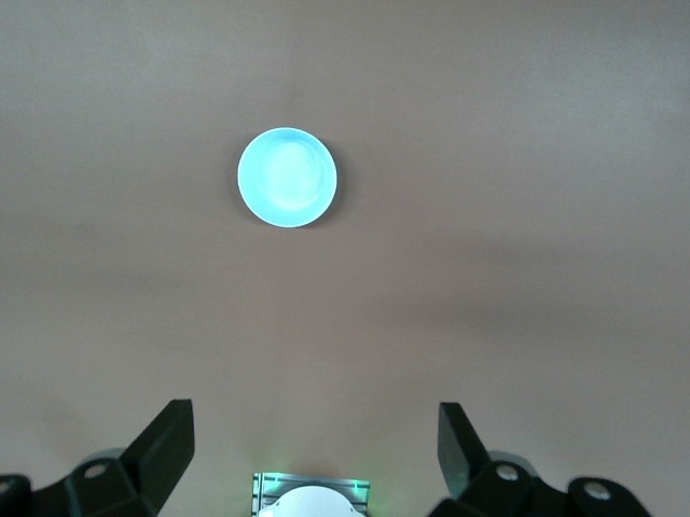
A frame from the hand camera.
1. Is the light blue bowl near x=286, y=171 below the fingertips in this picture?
No
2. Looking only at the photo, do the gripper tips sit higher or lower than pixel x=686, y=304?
Lower
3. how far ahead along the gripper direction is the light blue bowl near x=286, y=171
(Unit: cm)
39.8 cm
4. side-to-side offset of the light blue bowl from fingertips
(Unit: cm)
Left: 6.6 cm
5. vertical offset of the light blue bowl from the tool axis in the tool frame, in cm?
Up: 13.0 cm
